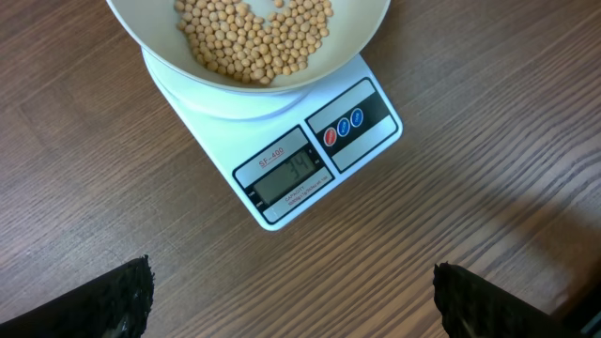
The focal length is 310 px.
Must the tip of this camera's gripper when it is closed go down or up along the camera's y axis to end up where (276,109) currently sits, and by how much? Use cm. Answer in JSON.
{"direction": "up", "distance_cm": 8.0}

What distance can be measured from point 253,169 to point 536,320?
0.667 feet

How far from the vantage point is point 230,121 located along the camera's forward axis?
0.778 feet

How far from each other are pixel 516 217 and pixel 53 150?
0.420m

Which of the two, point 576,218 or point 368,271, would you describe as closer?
point 368,271

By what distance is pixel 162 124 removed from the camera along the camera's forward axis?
0.834 ft

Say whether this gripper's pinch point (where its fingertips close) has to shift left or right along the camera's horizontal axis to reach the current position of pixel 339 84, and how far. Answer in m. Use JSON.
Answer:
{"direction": "right", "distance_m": 0.033}

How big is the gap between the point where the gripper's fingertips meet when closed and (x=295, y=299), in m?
0.189

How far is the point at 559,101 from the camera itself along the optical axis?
1.009 feet

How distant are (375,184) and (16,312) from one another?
308 mm

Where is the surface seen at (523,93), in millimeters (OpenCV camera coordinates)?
(224, -77, 302)

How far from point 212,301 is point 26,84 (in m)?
0.231

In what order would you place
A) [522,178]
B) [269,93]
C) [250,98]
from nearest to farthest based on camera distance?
1. [269,93]
2. [250,98]
3. [522,178]

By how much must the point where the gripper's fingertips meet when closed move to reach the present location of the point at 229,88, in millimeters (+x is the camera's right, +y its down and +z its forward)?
(-37, -77, 66)

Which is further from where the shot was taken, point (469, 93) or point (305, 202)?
point (469, 93)

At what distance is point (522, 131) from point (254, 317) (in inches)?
12.29

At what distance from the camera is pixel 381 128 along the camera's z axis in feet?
0.866

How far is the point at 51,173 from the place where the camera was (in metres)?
0.242

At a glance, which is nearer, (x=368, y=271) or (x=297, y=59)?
(x=297, y=59)

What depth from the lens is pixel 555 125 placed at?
0.306 m

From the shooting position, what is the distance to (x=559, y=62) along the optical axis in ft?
1.013

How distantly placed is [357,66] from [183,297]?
24.2 cm

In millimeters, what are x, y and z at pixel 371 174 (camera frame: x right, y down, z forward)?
(64, 4, 278)

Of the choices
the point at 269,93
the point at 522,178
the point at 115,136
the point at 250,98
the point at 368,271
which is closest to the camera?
the point at 269,93

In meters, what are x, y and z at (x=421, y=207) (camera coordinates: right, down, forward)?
(0.113, 0.036, 0.285)

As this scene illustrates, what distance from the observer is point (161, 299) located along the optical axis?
251mm

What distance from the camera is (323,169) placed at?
0.840 feet
